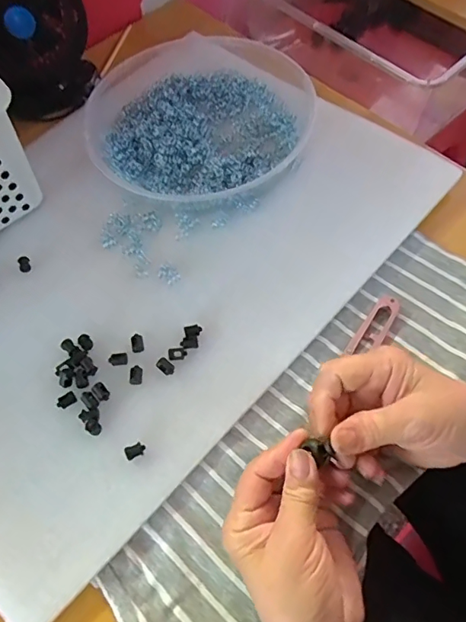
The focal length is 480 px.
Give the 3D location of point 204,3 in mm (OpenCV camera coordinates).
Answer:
(-41, -436, 688)

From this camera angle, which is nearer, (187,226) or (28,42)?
(187,226)

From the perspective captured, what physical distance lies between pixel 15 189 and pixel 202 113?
0.212 m

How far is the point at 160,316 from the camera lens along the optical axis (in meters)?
0.403

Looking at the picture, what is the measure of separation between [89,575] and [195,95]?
0.465 metres

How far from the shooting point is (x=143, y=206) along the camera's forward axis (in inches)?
18.35

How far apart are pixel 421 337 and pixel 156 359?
0.219 m

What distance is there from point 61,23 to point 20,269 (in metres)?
0.279

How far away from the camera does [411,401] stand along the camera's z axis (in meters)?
0.305

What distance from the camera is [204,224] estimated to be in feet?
1.480

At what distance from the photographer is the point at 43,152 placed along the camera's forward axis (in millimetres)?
508

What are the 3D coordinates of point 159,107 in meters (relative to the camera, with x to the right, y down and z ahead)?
(-0.078, -0.217, 0.517)

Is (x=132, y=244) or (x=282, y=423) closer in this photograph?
(x=282, y=423)

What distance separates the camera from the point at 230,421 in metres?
0.376

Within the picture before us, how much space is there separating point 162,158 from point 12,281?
186 millimetres

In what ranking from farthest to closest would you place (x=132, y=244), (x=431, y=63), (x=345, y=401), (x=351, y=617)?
(x=431, y=63) > (x=132, y=244) > (x=345, y=401) > (x=351, y=617)

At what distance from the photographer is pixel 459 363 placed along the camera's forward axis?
38.8 centimetres

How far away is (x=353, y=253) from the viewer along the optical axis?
44.5cm

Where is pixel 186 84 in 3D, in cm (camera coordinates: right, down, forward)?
(-5.1, -24.8, 53.3)

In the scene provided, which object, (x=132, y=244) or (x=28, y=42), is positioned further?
(x=28, y=42)

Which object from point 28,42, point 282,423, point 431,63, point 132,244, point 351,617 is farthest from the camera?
point 431,63

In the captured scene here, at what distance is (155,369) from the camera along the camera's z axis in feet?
1.260

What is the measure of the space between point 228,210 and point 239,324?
117 millimetres
